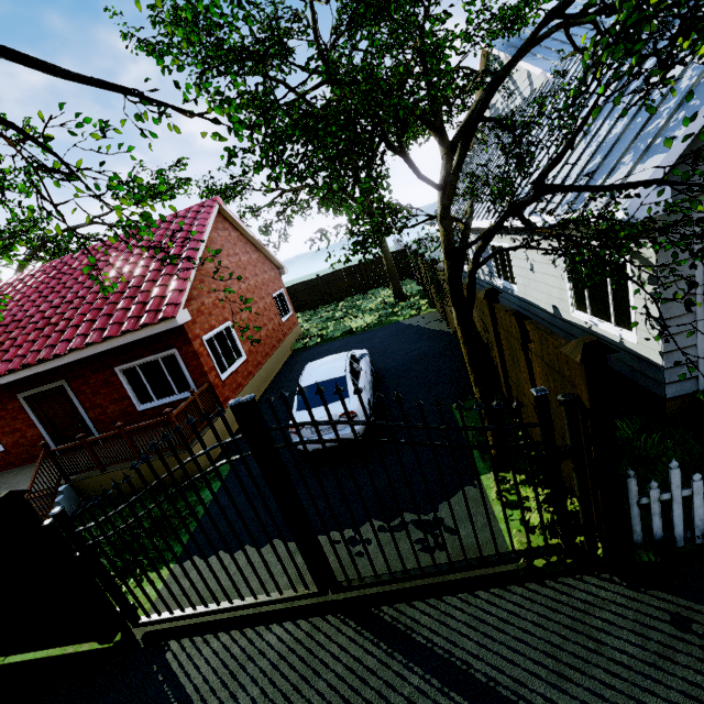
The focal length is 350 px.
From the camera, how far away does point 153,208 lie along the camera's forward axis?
5730 millimetres

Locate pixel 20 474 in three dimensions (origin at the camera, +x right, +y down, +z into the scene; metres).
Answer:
(-9.99, 3.69, 10.60)

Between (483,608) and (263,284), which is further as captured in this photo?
(263,284)

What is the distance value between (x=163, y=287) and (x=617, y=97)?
33.2 ft

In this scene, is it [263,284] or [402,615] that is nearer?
[402,615]

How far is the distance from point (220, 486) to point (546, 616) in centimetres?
645

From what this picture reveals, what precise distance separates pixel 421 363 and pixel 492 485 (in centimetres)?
545

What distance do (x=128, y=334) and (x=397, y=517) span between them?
25.7 feet

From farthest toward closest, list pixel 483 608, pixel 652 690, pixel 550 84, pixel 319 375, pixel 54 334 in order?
pixel 550 84 > pixel 54 334 > pixel 319 375 > pixel 483 608 > pixel 652 690

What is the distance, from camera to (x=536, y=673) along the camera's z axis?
10.7ft

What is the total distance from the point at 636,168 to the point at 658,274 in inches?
54.6

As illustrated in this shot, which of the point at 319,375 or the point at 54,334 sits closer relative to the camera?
the point at 319,375

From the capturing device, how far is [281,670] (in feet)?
13.1

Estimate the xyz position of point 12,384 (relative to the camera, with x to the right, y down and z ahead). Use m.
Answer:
(-9.97, 0.95, 10.34)

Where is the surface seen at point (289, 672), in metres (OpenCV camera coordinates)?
(-0.70, 3.59, 3.94)

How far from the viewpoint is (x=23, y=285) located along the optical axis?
43.6 ft

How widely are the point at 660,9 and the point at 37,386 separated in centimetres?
1403

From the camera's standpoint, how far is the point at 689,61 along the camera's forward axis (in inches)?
173

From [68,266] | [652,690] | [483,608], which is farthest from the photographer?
[68,266]

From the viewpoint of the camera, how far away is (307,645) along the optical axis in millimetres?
4156

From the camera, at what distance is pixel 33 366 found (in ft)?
30.8

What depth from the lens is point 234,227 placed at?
47.8 ft

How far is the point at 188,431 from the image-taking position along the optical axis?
9398 millimetres
